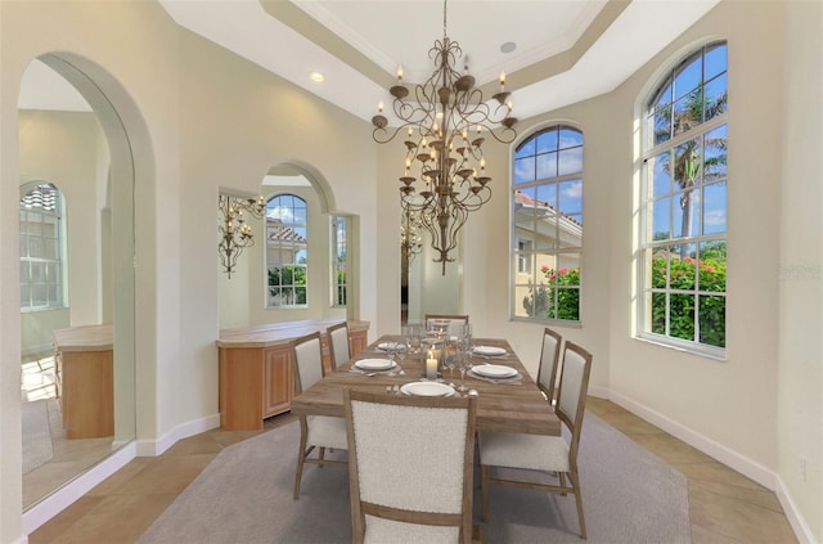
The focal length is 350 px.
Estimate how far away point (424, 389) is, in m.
1.760
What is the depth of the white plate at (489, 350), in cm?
263.5
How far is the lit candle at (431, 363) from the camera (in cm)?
204.7
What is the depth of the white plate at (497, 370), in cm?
210.5
